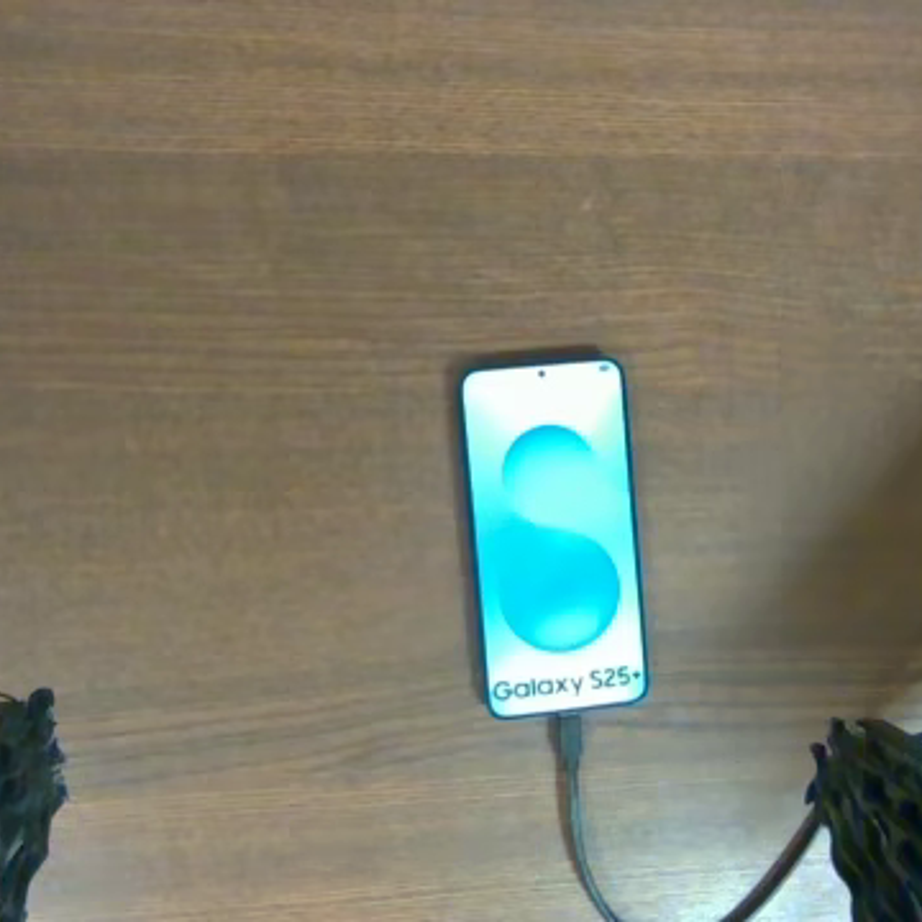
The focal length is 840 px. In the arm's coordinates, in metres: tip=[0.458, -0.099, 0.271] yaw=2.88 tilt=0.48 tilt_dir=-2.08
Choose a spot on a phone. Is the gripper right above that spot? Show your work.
Phone: pixel (546, 408)
Where the gripper would land: (373, 543)
Error right in the picture ~ 0.077 m
Error up in the picture ~ 0.061 m
Picture right, in the arm's axes = (cos(yaw), sin(yaw)) = (cos(2.88), sin(2.88)) = (-0.966, 0.259)
Picture up, in the arm's axes = (-sin(yaw), cos(yaw)) = (-0.259, -0.966)
Move = error right * picture right + error up * picture up = 0.077 * (-0.966, 0.259) + 0.061 * (-0.259, -0.966) = (-0.090, -0.039) m
Target = tip + move = (0.458, -0.099) + (-0.090, -0.039) = (0.368, -0.138) m
Length of the move = sqrt((-0.090)**2 + (-0.039)**2) = 0.098 m
Lined up (within 0.02 m)? 0.098 >= 0.02, so no
